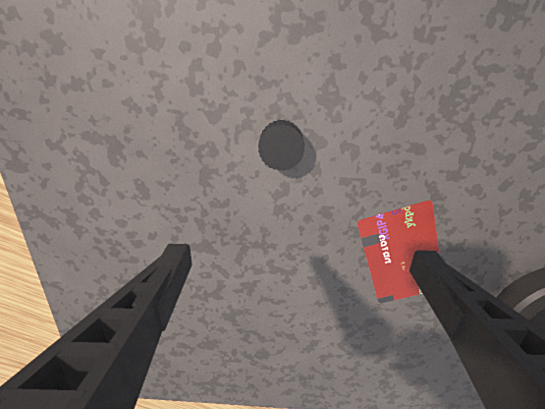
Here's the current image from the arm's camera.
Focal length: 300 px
Prompt: which one closer to camera, pixel [161, 65] or the card located at [397, 248]?
Response: pixel [161, 65]

Prompt: which one closer to camera, pixel [62, 264] or pixel [103, 99]?
Response: pixel [103, 99]

Prompt: which one closer to camera, pixel [380, 398] or the cap located at [281, 146]?
Response: the cap located at [281, 146]

Prompt: Let me know the depth of pixel [502, 85].
Response: 0.178 m

Prompt: Are the camera and pixel [362, 195] separated by more than 0.1 m? Return a boolean.
Response: true

